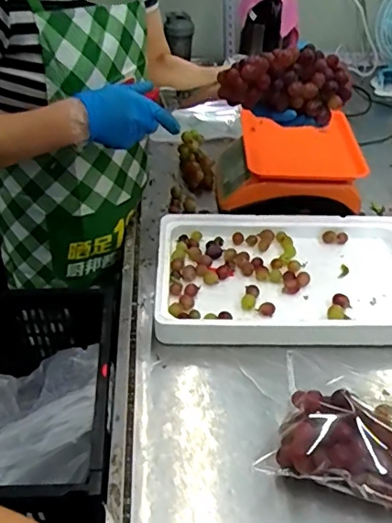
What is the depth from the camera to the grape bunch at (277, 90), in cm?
83.0
